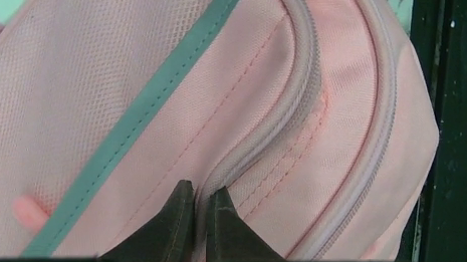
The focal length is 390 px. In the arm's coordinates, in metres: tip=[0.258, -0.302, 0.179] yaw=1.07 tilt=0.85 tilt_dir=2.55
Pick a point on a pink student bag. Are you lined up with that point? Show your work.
Pink student bag: pixel (212, 42)
Spot straight below the gripper: (191, 160)
Error right in the image: about 0.005 m
Error up in the image: about 0.058 m
Image right, in the arm's axes = (cos(yaw), sin(yaw)) = (cos(1.07), sin(1.07)) = (0.480, 0.877)
Image up, in the arm's axes = (-sin(yaw), cos(yaw)) = (-0.877, 0.480)
Move = error right * image right + error up * image up = 0.005 * (0.480, 0.877) + 0.058 * (-0.877, 0.480) = (-0.048, 0.032) m
Target = tip + move = (0.258, -0.302) + (-0.048, 0.032) = (0.210, -0.270) m
Distance to move = sqrt((-0.048)^2 + 0.032^2) = 0.058 m
Lined up (within 0.02 m)? 0.058 >= 0.02, so no
